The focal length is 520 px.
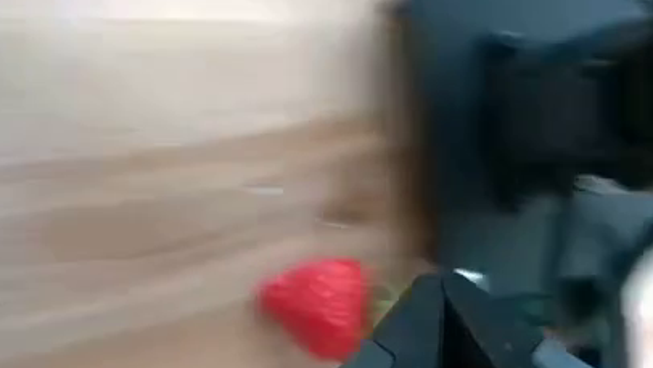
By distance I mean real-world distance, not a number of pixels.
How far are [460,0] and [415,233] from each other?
0.087 meters

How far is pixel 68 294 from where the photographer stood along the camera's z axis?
157mm

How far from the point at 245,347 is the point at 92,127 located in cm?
8.2

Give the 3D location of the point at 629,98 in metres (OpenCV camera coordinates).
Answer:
(0.080, -0.023, 0.129)

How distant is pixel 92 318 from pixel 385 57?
13.1 centimetres

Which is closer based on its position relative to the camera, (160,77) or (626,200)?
(160,77)

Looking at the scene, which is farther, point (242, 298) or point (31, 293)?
point (242, 298)

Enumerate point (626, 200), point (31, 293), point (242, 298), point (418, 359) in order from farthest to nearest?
1. point (626, 200)
2. point (242, 298)
3. point (31, 293)
4. point (418, 359)

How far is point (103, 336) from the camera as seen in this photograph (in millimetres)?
160

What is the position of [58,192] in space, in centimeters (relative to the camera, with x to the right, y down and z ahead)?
(-7.4, 0.3, 15.7)

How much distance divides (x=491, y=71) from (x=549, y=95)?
0.034 metres

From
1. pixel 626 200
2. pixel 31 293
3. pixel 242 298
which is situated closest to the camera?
pixel 31 293

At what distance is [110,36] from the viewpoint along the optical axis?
0.537ft

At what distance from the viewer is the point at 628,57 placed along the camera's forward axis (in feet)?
0.422

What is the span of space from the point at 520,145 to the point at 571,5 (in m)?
0.079

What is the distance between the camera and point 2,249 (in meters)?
0.152

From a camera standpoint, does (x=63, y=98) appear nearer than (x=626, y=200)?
Yes

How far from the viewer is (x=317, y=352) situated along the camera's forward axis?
0.538ft

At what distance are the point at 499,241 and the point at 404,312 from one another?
112mm

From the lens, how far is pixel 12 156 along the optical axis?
0.504 ft

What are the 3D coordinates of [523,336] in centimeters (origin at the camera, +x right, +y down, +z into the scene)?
(2.8, 2.2, 7.1)

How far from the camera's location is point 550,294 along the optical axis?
191 millimetres

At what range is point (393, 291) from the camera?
19.5cm
